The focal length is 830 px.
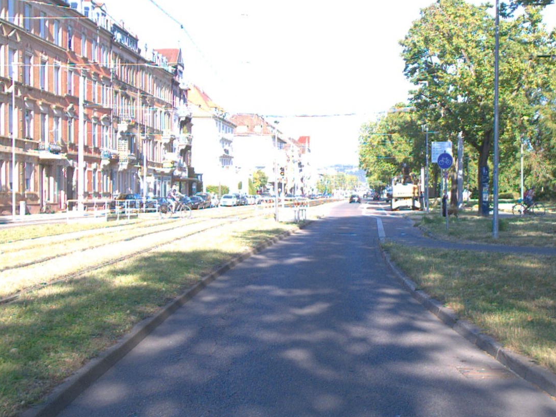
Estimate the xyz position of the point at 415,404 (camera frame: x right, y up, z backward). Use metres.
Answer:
(1.06, -1.43, -6.35)

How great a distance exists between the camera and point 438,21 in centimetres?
4541

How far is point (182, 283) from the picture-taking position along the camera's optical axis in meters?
13.0

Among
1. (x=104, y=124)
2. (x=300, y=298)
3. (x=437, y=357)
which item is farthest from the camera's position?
(x=104, y=124)

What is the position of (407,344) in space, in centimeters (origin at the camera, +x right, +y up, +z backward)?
(137, -138, -880)

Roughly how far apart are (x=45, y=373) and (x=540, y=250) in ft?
48.6

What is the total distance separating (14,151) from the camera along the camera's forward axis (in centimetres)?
5739

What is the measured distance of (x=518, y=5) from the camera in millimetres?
21829

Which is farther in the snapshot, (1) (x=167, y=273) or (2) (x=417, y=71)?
(2) (x=417, y=71)

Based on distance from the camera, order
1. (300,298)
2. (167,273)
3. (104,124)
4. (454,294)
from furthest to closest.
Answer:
(104,124) > (167,273) > (300,298) > (454,294)

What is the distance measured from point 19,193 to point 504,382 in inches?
2170

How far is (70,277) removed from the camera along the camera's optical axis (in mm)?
13181

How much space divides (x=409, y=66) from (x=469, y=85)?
886 inches

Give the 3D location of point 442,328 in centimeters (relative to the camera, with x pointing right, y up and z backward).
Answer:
(198, -137, -995)

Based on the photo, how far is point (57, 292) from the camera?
36.5 ft

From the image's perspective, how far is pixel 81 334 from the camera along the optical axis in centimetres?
809

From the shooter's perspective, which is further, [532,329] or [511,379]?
[532,329]

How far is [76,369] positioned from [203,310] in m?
4.60

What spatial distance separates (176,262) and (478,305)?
693 cm

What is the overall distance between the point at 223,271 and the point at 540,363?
9436 millimetres

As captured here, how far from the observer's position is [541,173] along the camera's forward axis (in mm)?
71459

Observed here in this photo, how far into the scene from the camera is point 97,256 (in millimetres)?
17236

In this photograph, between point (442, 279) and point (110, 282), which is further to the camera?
point (442, 279)
